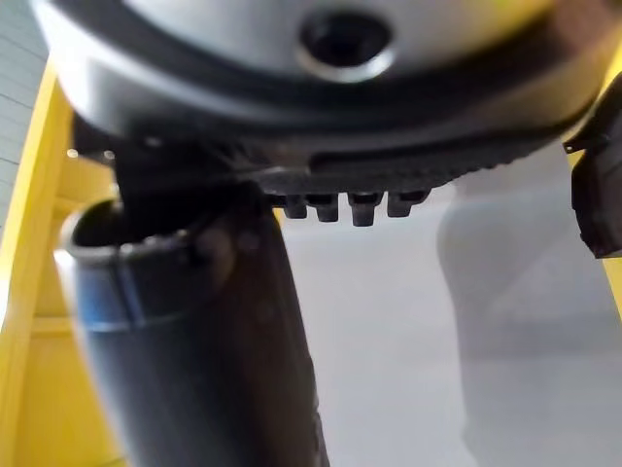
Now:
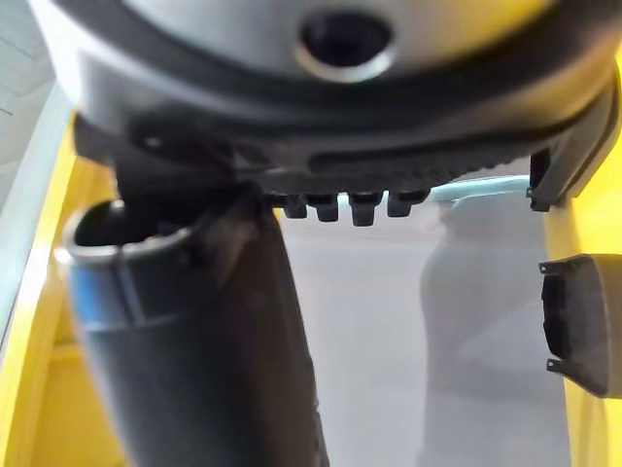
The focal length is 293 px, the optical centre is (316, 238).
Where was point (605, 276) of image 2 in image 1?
out of view
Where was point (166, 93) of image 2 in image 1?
moved
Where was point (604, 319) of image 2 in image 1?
out of view
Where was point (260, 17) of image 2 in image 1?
moved
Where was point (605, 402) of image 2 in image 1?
out of view
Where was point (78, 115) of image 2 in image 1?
on the gripper
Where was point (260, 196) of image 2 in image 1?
on the gripper
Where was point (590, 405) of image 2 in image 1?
out of view
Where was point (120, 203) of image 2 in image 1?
on the gripper
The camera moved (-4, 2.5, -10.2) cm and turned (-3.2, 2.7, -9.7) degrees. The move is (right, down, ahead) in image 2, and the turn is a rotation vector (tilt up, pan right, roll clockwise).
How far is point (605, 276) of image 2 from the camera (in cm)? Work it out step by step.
Match in image 1: out of view, so can't triangulate
Depth by eye ≈ 8.9 cm
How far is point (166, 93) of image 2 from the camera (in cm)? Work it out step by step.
Match in image 1: it moved, so can't triangulate
Depth by eye ≈ 5.0 cm
